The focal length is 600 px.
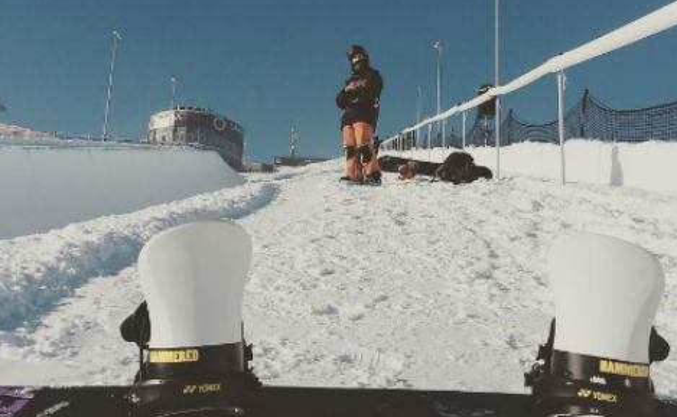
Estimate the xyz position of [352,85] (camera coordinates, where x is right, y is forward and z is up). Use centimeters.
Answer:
(27, 1115, 227)

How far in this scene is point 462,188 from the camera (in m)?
9.57

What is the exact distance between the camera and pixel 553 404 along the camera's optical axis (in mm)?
1831

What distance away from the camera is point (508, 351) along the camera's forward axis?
322cm

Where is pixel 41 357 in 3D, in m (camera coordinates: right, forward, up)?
(-1.59, 3.15, -0.79)

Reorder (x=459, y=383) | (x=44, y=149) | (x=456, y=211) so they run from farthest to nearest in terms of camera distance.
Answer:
(x=44, y=149) → (x=456, y=211) → (x=459, y=383)

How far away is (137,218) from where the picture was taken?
7.50 m

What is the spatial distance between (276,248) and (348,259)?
2.93 ft

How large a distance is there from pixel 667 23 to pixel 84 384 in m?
5.68

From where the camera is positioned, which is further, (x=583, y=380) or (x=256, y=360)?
(x=256, y=360)

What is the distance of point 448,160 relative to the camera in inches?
445

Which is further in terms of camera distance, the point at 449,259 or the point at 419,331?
the point at 449,259

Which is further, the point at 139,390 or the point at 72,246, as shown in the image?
the point at 72,246

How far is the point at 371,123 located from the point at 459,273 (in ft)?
22.1

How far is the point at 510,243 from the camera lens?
5.72 m

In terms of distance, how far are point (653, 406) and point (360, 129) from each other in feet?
31.3

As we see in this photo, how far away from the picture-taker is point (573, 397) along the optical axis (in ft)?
5.86

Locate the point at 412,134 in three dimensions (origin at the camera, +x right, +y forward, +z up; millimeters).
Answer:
(4102, 33287, 4078)

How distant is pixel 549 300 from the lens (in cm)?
410

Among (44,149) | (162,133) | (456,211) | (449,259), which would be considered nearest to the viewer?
(449,259)

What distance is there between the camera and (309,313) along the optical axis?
3.88 meters

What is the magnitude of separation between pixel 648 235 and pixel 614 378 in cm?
424

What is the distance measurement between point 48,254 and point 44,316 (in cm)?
148
